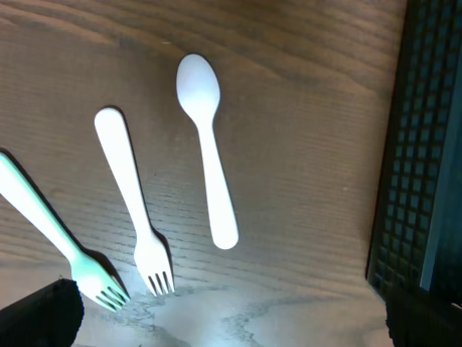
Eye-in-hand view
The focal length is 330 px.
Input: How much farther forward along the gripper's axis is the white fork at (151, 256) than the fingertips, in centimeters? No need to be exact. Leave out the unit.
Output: 15
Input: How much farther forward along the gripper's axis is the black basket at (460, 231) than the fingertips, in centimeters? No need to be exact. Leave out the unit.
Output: 18
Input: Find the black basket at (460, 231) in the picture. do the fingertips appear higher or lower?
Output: lower
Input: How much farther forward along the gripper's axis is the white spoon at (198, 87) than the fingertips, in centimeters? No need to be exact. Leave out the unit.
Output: 20
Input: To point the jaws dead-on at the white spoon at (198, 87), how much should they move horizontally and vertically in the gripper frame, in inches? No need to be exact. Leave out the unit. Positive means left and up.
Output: 1, 1
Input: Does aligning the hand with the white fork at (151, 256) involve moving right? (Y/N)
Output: N
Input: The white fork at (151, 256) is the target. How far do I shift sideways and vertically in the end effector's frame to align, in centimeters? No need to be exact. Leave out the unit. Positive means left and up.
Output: 6, -10
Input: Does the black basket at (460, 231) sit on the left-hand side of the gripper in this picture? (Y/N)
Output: N
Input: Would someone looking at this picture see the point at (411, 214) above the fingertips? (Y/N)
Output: Y
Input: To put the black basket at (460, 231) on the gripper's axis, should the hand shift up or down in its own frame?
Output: down
